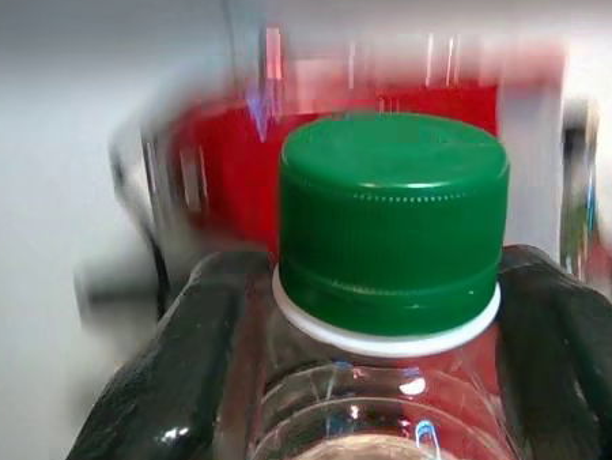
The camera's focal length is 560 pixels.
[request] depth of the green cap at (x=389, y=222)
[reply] 6.1 cm.
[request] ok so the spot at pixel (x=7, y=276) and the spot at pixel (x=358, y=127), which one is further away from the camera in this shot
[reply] The spot at pixel (x=7, y=276).
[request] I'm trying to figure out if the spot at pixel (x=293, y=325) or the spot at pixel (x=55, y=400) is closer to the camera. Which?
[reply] The spot at pixel (x=293, y=325).
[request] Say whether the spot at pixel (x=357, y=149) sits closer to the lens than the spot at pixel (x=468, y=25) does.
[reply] Yes.
